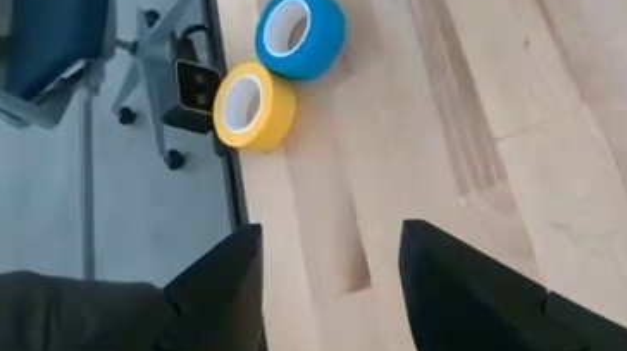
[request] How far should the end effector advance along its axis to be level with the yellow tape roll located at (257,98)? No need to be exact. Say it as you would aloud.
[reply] Two hundred ninety-one millimetres
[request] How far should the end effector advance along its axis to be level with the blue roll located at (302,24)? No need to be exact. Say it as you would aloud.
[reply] Two hundred ninety-four millimetres
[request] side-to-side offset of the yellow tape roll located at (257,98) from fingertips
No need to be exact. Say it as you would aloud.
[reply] Left: twenty-four millimetres
